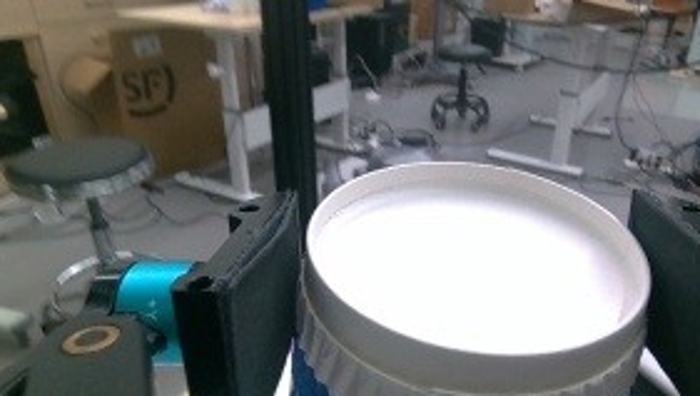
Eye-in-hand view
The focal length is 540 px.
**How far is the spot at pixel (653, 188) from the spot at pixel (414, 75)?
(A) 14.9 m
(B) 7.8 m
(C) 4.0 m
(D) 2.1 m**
D

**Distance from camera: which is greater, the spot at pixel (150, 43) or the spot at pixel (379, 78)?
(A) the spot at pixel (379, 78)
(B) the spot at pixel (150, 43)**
A

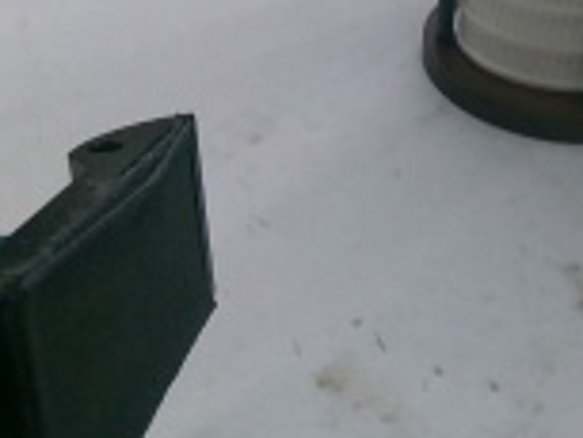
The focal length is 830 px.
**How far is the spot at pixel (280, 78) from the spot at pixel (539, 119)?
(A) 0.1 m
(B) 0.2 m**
A

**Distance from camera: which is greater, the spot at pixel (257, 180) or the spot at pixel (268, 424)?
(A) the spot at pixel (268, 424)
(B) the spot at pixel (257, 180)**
B

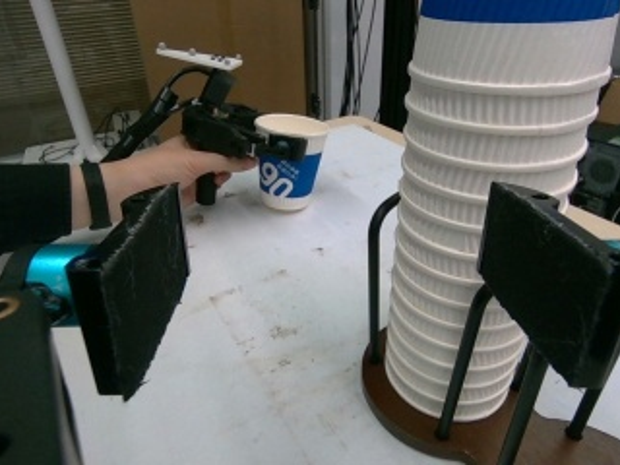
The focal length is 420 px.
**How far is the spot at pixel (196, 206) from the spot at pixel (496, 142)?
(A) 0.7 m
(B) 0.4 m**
B

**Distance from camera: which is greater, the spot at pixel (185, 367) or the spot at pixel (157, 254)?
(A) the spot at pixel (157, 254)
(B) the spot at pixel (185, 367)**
B

